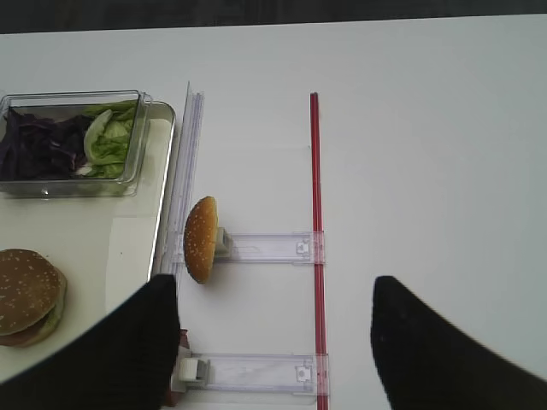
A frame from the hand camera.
Give me the range from the camera to the surface at <509, 176>. I need it in cm. Answer: 50.8 cm
Is the gap between the camera and the surface at <380, 105> smaller than 43 cm? Answer: no
If I'm looking through this camera, how far away is the surface at <533, 19>, in cm? Answer: 62.3 cm
Checking: how far is the surface at <138, 314> from the surface at <392, 287>, in cm? Answer: 6.2 cm
Measured from the camera, is the surface at <244, 240> farther than the surface at <138, 314>? Answer: yes
Could you estimate how far the surface at <514, 149> is from the camera, in cm? Answer: 52.4 cm
From the camera, how far is the surface at <392, 287>, in cm? Answer: 10.7 cm
Give the 3D distance separating the surface at <514, 149> and the surface at <244, 240>. I need it in cm. Answer: 35.3 cm
